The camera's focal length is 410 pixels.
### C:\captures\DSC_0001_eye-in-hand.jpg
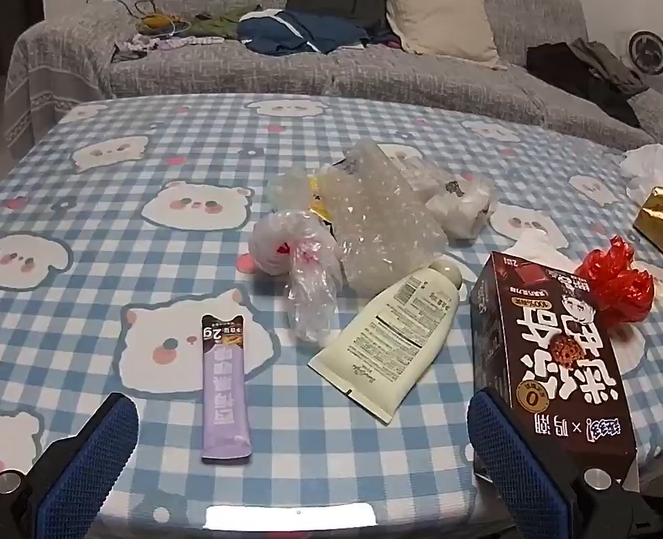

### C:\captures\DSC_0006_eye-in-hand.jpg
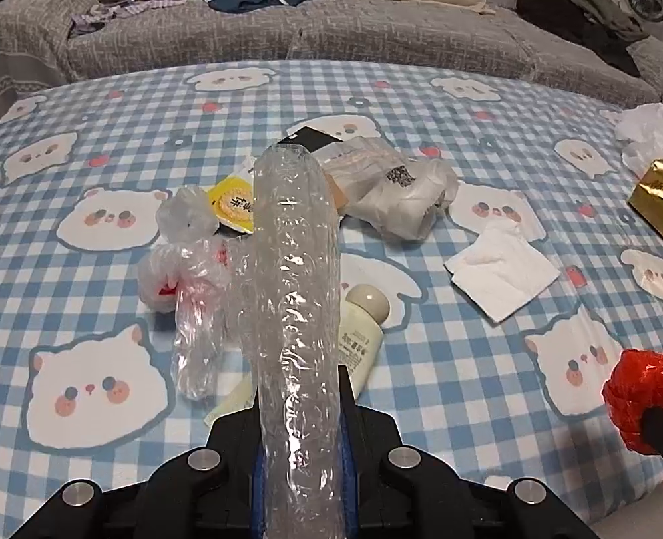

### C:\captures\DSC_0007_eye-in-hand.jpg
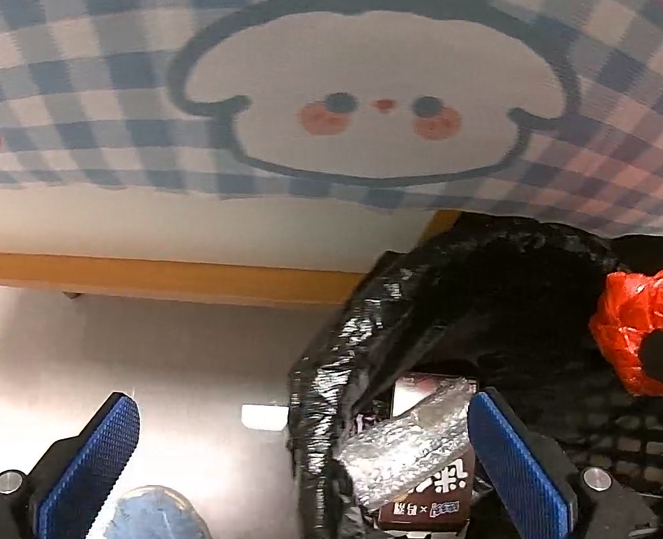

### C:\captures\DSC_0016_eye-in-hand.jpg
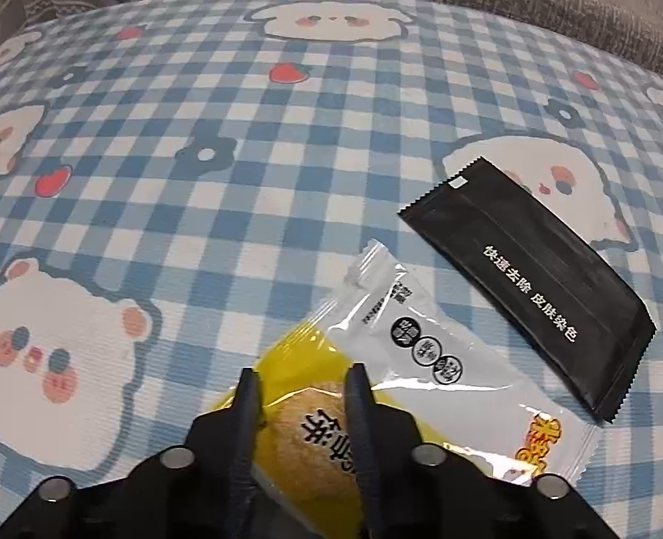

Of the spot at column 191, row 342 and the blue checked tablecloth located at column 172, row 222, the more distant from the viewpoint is the blue checked tablecloth located at column 172, row 222.
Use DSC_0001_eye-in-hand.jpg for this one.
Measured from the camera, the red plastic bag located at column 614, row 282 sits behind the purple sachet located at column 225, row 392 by 2.3 inches.
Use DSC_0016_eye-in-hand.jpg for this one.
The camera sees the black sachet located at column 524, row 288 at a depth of 5.8 inches.
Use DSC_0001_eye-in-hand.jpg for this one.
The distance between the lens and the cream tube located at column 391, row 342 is 10.1 inches.
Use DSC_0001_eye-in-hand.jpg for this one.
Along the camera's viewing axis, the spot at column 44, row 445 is 7.0 inches out.
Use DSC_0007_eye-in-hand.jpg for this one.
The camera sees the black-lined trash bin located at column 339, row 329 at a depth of 7.4 inches.
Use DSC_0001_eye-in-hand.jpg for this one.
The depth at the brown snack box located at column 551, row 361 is 8.4 inches.
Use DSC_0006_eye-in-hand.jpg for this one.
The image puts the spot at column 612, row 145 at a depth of 19.8 inches.
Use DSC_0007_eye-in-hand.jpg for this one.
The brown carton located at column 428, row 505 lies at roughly 13.3 inches from the camera.
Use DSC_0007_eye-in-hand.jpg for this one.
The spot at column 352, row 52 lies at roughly 4.1 inches from the camera.
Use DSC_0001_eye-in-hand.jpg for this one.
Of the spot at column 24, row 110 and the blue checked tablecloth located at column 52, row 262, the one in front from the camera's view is the blue checked tablecloth located at column 52, row 262.
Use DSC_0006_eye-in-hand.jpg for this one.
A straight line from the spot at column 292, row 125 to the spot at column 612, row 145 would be 19.2 inches long.
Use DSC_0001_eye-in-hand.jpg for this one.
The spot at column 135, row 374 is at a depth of 8.9 inches.
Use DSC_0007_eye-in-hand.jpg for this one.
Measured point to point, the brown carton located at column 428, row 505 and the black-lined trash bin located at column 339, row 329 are 10.4 inches apart.
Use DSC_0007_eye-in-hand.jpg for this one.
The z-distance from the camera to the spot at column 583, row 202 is 6.5 inches.
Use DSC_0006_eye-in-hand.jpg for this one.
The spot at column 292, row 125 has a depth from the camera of 16.4 inches.
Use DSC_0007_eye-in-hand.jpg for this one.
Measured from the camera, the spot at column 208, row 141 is 5.3 inches away.
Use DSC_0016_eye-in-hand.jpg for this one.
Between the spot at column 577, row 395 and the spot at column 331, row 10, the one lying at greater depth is the spot at column 331, row 10.
